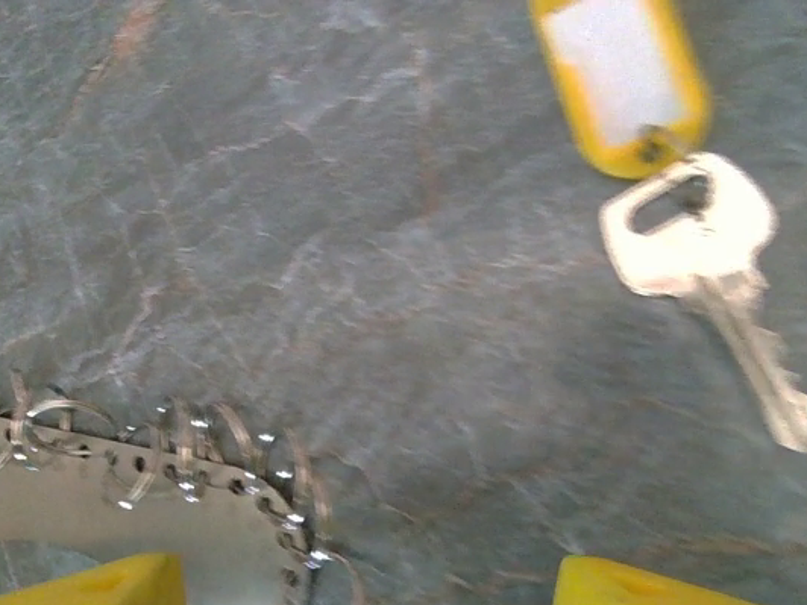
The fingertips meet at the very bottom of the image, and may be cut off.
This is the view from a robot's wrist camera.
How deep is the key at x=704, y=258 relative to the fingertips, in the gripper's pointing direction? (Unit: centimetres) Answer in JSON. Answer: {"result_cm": 3.2}
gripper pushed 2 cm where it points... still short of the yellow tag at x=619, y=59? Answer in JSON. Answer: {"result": true}
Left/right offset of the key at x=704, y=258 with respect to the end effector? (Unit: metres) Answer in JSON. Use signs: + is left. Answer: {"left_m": -0.059}
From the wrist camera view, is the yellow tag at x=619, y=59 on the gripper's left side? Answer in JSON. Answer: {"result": false}
